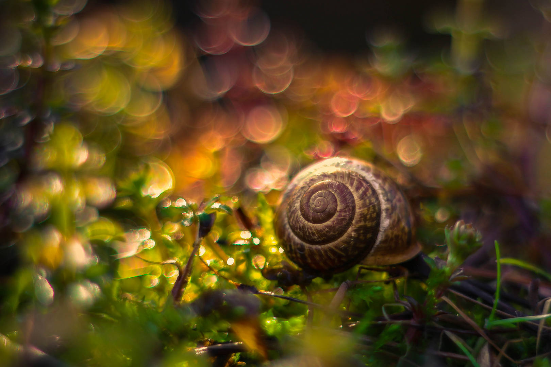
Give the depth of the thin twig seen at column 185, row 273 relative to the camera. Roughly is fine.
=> Roughly 59 millimetres.
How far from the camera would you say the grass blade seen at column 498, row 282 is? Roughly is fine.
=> Roughly 57 millimetres.
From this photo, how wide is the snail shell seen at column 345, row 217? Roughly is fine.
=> Roughly 24 millimetres.
